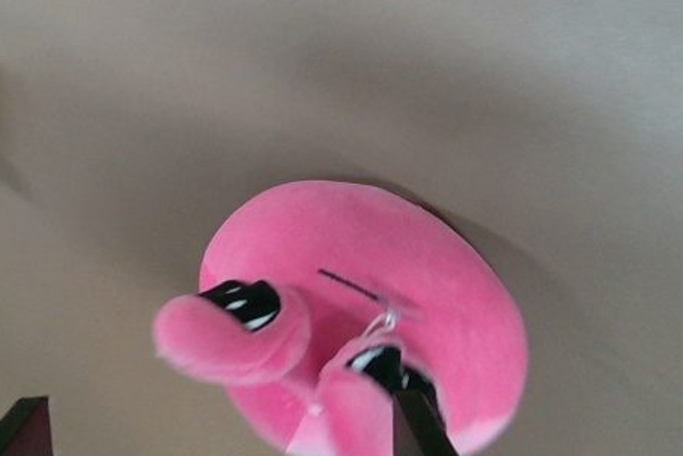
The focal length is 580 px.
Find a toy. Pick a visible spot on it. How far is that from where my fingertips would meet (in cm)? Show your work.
Where the fingertips would meet: pixel (222, 404), depth: about 16.4 cm
Toy: pixel (342, 298), depth: about 25.2 cm
Forward = object depth - fingertip depth = 25.2 - 16.4 = 8.8 cm
Right of the fingertips: about 4.6 cm
Down from the fingertips: about -1.3 cm
Straight-line distance = sqrt(forward^2 + right^2 + down^2) = sqrt(8.8^2 + 4.6^2 + (-1.3)^2) = 10.0 cm
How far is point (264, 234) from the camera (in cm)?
29.0
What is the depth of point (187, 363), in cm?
21.7
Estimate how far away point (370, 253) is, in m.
0.273
